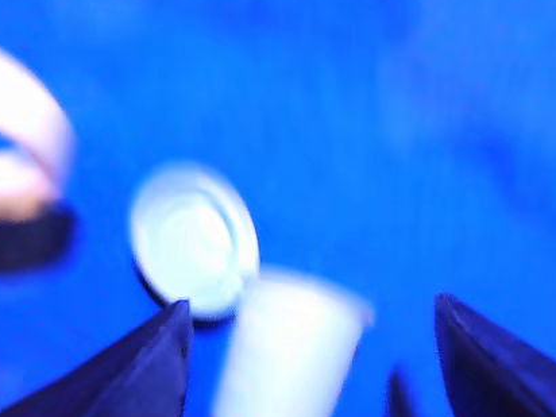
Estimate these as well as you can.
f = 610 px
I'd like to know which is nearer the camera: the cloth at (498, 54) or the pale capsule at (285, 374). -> The pale capsule.
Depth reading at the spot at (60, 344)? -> 147 mm.
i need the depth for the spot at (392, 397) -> 153 mm.
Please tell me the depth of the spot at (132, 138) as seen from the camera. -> 175 mm.
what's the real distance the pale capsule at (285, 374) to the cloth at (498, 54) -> 121 mm.
